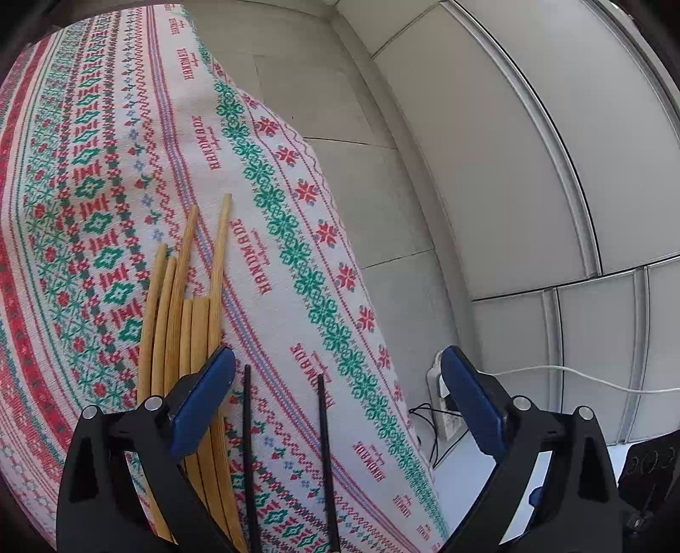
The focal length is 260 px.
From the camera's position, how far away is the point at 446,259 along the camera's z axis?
630 mm

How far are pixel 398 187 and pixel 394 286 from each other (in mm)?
262

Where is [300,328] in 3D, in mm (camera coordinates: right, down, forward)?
(-20, 26, 131)

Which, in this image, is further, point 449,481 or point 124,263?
point 449,481

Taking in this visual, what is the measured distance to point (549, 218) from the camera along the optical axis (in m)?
0.373

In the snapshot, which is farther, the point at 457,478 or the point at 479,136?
the point at 457,478

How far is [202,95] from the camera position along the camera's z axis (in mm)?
111

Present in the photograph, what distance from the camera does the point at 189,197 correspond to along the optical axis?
109 mm

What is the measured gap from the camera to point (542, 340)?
16.94 inches

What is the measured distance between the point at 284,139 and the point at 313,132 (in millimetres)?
437

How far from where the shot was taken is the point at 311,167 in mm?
158

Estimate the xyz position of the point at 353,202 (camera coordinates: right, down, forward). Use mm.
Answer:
(29, -158, 533)

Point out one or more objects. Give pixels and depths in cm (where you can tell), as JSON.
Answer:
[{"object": "grey tiled floor", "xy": [382, 191], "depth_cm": 59.3}, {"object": "patterned tablecloth", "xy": [85, 170]}]

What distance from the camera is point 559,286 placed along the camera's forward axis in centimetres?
38.2

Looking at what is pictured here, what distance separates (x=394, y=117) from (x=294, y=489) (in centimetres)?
78.8

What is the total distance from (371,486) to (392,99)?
0.804 metres

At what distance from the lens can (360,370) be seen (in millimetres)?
145
